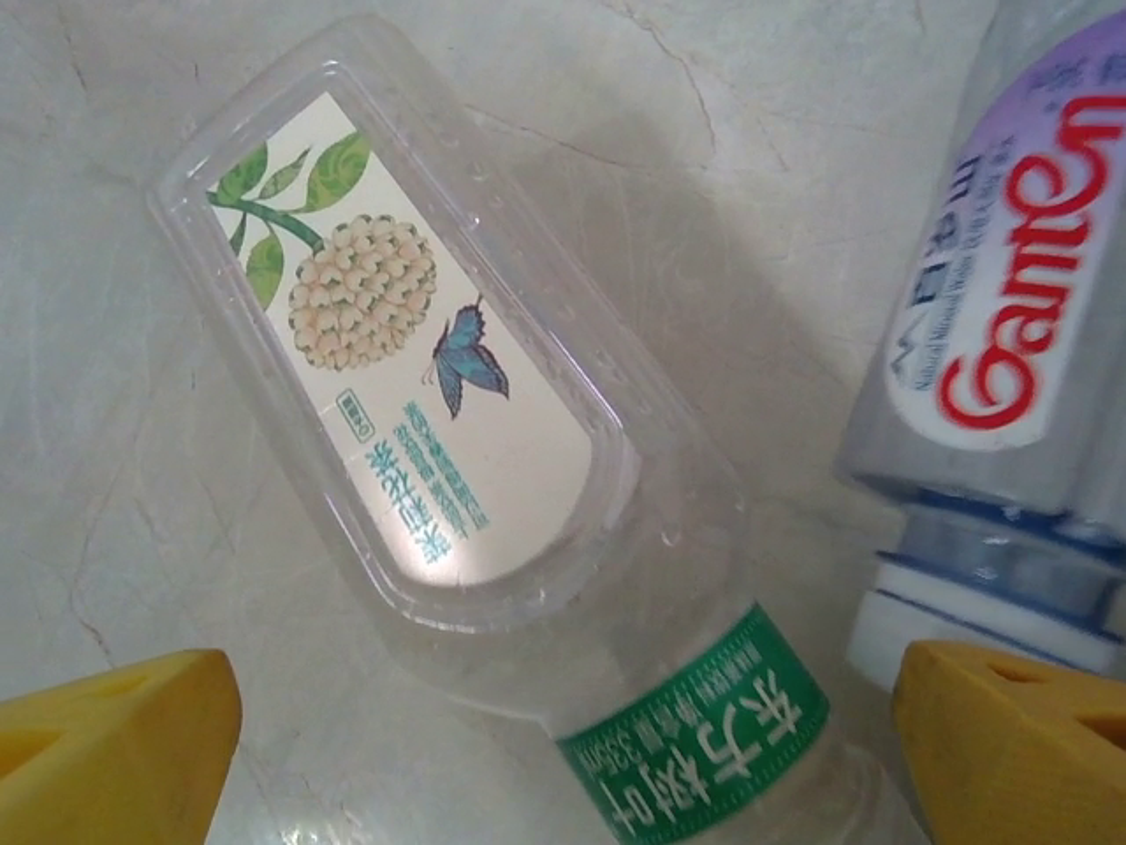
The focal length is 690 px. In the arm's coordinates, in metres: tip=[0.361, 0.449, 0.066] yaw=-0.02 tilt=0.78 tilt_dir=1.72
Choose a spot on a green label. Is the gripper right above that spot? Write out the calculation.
Green label: at (674, 764)
Going straight down, the gripper lands at: (566, 685)
Error right in the picture ≈ 0.014 m
Error up in the picture ≈ -0.011 m
Picture right, in the arm's axes = (cos(yaw), sin(yaw)) = (cos(-0.02), sin(-0.02)) = (1.000, -0.020)
Picture up, in the arm's axes = (-sin(yaw), cos(yaw)) = (0.020, 1.000)
Move = error right * picture right + error up * picture up = 0.014 * (1.000, -0.020) + (-0.011) * (0.020, 1.000) = (0.014, -0.011) m
New position = tip + move = (0.361, 0.449) + (0.014, -0.011) = (0.375, 0.438) m
Distance to move = sqrt(0.014^2 + (-0.011)^2) = 0.018 m
Lined up (within 0.02 m)? 0.018 < 0.02, so yes
